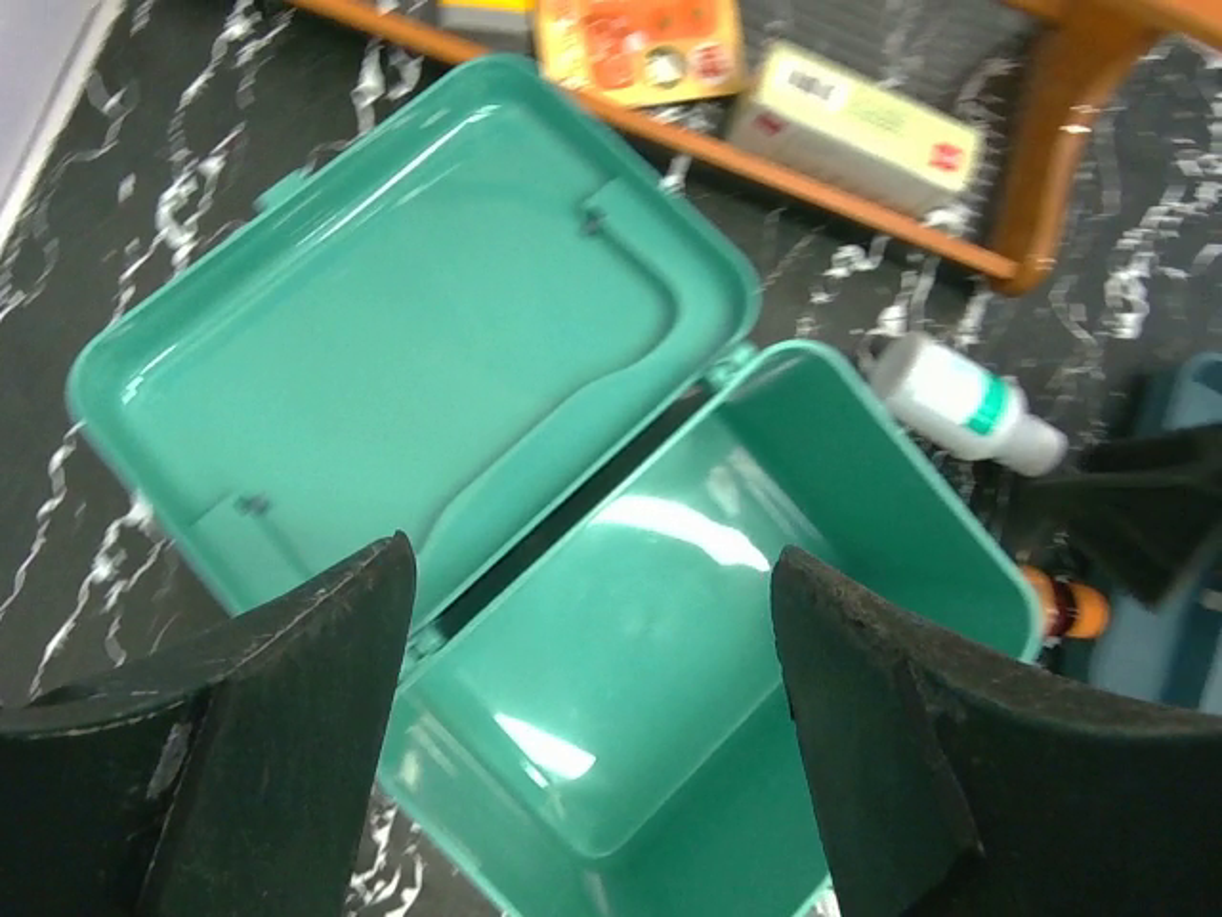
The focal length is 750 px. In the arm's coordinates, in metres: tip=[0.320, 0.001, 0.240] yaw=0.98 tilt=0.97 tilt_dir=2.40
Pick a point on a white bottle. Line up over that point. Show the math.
White bottle: pixel (927, 383)
Spot straight below the gripper: (524, 543)
Error right in the image ≈ 0.207 m
Error up in the image ≈ 0.077 m
Image right, in the arm's axes = (cos(yaw), sin(yaw)) = (cos(0.98), sin(0.98)) = (0.557, 0.830)
Image up, in the arm's axes = (-sin(yaw), cos(yaw)) = (-0.830, 0.557)
Move = error right × image right + error up × image up = 0.207 × (0.557, 0.830) + 0.077 × (-0.830, 0.557) = (0.051, 0.215) m
Target = tip + move = (0.320, 0.001) + (0.051, 0.215) = (0.371, 0.216) m
Length of the move = √(0.051² + 0.215²) = 0.221 m
Lined up already (within 0.02 m)? 0.221 ≥ 0.02, so no
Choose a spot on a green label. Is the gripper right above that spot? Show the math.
Green label: pixel (990, 409)
Spot straight below the gripper: (524, 543)
Error right in the image ≈ 0.241 m
Error up in the image ≈ 0.064 m
Image right, in the arm's axes = (cos(yaw), sin(yaw)) = (cos(0.98), sin(0.98)) = (0.557, 0.830)
Image up, in the arm's axes = (-sin(yaw), cos(yaw)) = (-0.830, 0.557)
Move = error right × image right + error up × image up = 0.241 × (0.557, 0.830) + 0.064 × (-0.830, 0.557) = (0.081, 0.236) m
Target = tip + move = (0.320, 0.001) + (0.081, 0.236) = (0.401, 0.237) m
Length of the move = √(0.081² + 0.236²) = 0.250 m
Lined up (within 0.02 m)? 0.250 ≥ 0.02, so no
